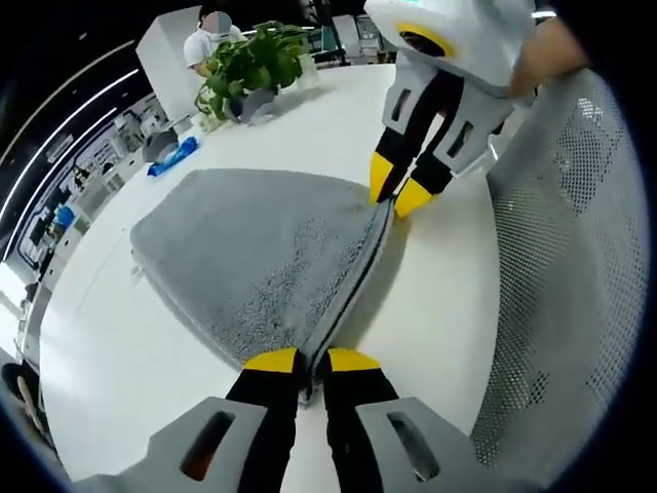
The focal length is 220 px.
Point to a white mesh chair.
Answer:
(566, 257)

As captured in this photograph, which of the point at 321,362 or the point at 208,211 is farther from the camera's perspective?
the point at 208,211

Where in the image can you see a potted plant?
[246, 67]

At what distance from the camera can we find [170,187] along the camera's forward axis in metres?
0.364

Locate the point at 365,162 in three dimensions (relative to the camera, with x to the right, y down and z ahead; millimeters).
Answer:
(53, -102, 237)

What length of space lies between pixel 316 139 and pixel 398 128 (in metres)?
0.210

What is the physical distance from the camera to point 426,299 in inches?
5.02

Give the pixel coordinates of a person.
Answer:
[210, 36]

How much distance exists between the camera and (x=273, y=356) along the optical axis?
0.092m

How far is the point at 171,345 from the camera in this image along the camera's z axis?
0.142 meters

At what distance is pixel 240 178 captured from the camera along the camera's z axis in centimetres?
24.8

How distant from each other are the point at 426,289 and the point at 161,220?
0.318 metres

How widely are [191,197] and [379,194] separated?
0.241m

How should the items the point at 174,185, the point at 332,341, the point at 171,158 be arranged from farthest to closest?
the point at 171,158 → the point at 174,185 → the point at 332,341

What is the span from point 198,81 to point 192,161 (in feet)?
9.562

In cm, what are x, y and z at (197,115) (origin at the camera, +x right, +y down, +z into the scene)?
(-40.0, -43.7, 52.6)

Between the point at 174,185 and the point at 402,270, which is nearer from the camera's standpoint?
the point at 402,270

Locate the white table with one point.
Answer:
(133,402)

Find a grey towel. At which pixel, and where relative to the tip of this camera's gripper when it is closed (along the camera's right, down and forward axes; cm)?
(256,257), offset (-4.7, -4.5, 3.9)

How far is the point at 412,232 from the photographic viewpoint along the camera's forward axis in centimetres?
16.2

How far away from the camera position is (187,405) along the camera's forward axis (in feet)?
0.353

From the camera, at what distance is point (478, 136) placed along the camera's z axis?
0.293 feet
